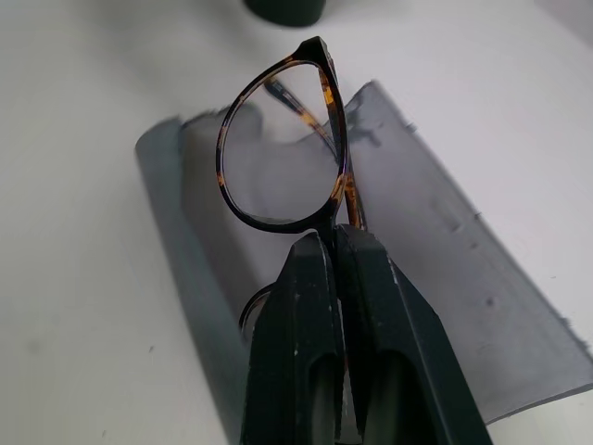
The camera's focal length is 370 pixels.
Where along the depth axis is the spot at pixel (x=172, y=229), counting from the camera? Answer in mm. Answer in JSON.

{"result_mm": 147}

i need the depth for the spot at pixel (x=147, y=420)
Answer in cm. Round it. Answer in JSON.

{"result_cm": 11}

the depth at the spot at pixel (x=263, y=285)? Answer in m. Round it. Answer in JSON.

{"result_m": 0.14}

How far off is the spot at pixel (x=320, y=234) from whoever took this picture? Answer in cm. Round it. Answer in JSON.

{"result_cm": 10}

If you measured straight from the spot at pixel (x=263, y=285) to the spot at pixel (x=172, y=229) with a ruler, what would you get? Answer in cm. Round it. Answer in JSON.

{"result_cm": 4}

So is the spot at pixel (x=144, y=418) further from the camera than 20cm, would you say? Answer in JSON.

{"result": false}

